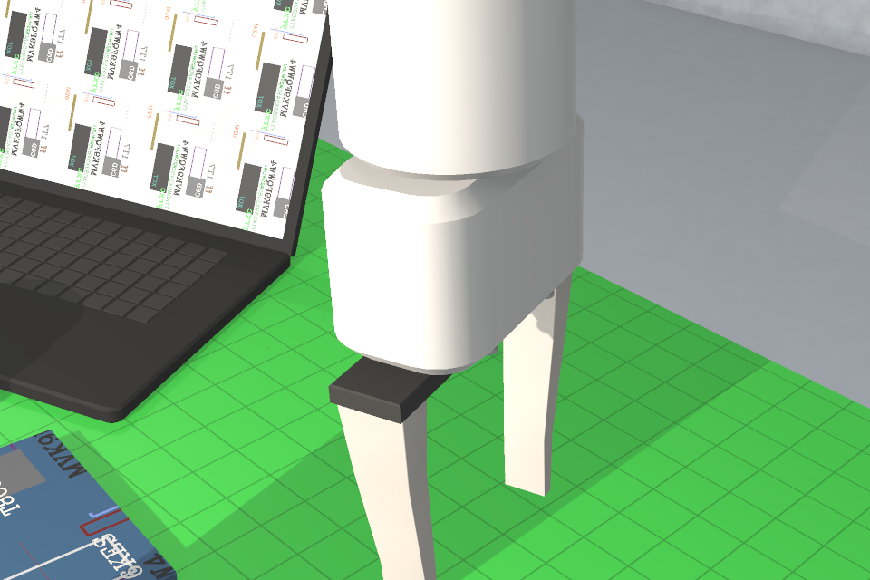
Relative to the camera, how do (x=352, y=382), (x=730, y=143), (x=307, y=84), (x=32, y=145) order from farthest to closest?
1. (x=730, y=143)
2. (x=32, y=145)
3. (x=307, y=84)
4. (x=352, y=382)

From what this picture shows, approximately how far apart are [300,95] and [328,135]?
73.60 inches

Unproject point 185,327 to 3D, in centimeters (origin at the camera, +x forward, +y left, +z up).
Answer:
(94.2, 17.2, -2.6)

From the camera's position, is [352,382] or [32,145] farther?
[32,145]

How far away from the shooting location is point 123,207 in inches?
42.74

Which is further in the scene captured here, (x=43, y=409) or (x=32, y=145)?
(x=32, y=145)

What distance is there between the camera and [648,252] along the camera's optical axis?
2499 mm

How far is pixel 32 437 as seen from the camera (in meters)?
0.824

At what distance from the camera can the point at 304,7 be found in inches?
40.28

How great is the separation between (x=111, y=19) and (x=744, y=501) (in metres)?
0.614

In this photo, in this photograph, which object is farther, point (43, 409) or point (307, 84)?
point (307, 84)

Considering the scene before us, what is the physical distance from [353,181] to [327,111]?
2.686 m

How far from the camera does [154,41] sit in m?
1.068

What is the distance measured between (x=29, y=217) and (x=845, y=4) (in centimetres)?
278.0

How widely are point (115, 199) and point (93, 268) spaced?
9.9 centimetres

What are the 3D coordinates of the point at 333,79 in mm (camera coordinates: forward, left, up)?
(3155, 235, 485)

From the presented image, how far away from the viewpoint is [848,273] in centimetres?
246.3

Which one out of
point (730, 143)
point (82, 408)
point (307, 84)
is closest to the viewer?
point (82, 408)

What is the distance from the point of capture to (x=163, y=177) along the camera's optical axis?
42.17 inches

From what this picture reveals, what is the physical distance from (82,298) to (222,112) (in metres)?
0.185

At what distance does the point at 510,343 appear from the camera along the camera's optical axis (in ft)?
1.438

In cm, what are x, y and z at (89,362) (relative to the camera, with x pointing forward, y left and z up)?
(90.0, 22.7, -4.8)

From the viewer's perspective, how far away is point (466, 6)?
0.316m
